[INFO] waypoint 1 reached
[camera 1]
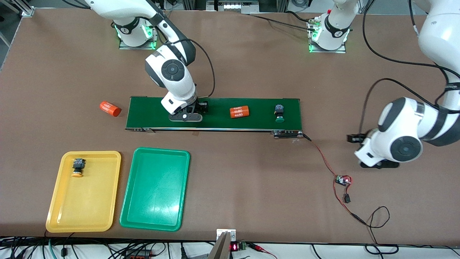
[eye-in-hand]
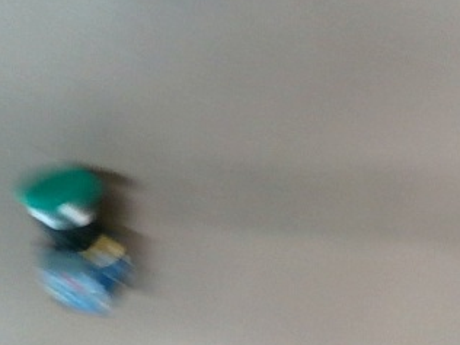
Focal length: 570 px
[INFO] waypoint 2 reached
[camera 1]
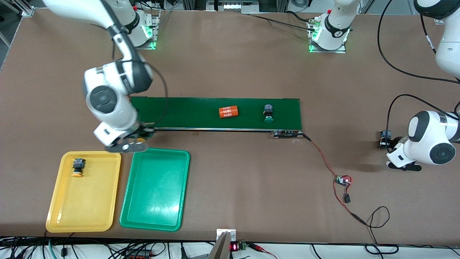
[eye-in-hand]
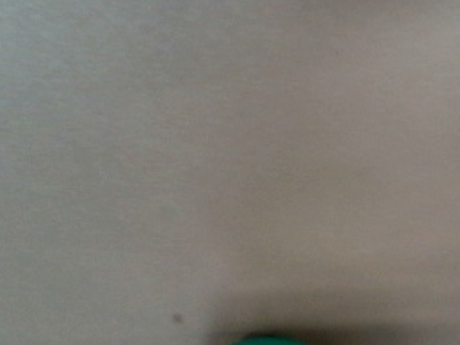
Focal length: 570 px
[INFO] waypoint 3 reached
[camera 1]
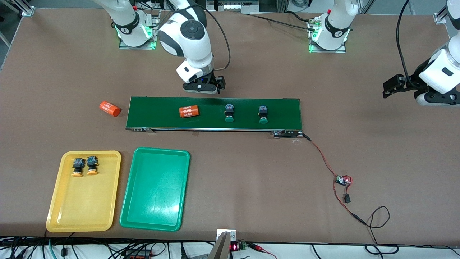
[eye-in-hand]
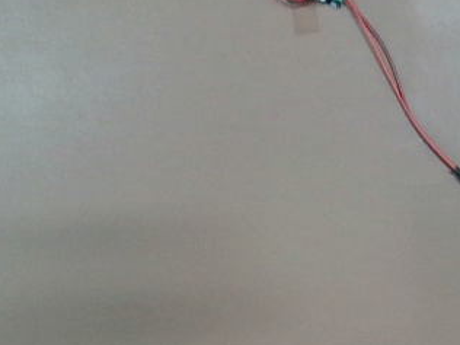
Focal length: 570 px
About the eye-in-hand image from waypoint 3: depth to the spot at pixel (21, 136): 0.58 meters
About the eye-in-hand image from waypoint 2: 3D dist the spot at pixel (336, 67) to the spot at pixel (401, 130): 0.02 meters
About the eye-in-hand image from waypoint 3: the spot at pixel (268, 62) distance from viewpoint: 0.54 meters
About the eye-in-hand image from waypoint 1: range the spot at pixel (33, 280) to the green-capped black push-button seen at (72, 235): 0.09 meters
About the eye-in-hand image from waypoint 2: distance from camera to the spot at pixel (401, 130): 0.11 meters
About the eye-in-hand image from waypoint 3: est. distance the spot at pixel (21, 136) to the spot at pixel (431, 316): 0.44 meters
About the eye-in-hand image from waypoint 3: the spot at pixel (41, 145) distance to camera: 0.58 meters
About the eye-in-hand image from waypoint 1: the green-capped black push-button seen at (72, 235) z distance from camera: 0.31 meters
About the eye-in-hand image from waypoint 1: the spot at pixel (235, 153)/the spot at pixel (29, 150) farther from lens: the spot at pixel (29, 150)
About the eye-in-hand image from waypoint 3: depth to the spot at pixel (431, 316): 0.54 meters
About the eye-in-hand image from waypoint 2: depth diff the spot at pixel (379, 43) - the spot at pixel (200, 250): -0.03 meters
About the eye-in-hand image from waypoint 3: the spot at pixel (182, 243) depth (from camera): 0.57 meters
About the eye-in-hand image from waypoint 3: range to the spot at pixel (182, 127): 0.56 meters
